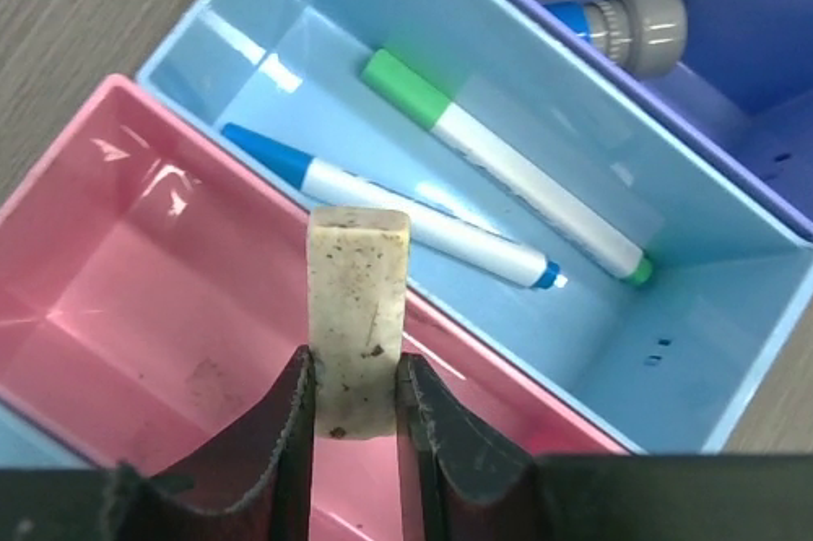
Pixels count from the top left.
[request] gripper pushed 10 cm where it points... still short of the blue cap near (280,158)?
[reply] no
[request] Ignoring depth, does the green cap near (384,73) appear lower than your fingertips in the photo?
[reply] No.
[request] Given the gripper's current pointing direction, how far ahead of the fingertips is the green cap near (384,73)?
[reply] The gripper's remaining advance to be level with the green cap near (384,73) is 11.0 cm.
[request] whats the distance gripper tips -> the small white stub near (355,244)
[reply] Right now, the small white stub near (355,244) is 3.6 cm from the gripper tips.
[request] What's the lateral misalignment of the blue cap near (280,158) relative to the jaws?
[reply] The left/right gap between the gripper fingers and the blue cap near (280,158) measures 2.7 cm to the left.
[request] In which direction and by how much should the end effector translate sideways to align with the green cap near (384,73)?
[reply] Lining my fingers up with the green cap near (384,73) takes a sideways move of 0.7 cm to the right.
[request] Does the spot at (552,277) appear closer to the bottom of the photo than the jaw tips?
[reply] No.
